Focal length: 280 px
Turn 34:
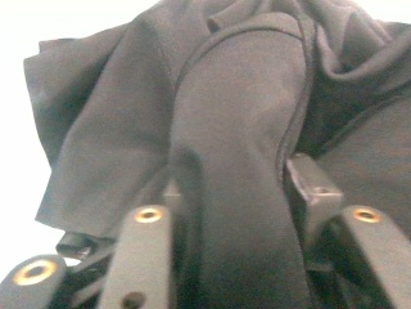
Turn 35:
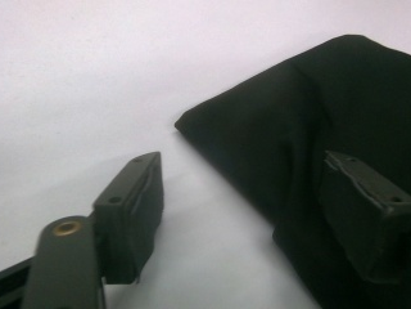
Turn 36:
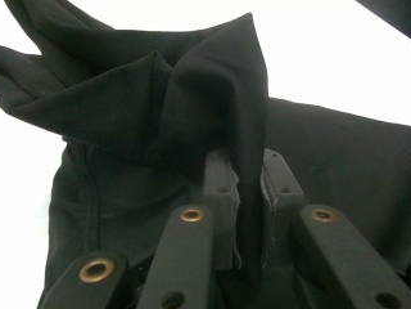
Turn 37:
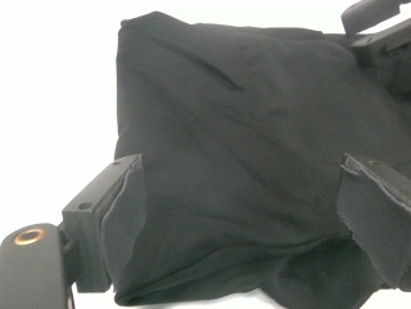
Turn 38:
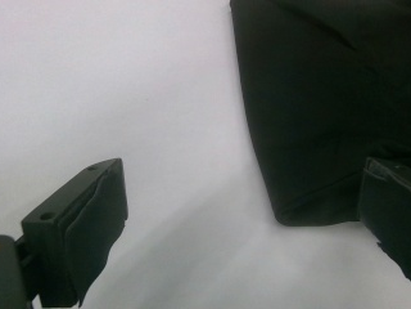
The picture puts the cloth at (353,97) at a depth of 7.2 inches.
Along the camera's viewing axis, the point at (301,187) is 5.4 inches out.
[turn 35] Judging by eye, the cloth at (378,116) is 5.9 inches from the camera.
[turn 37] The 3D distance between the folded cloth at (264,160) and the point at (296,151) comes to 1.0 inches.
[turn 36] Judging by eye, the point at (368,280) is 2.0 inches from the camera.
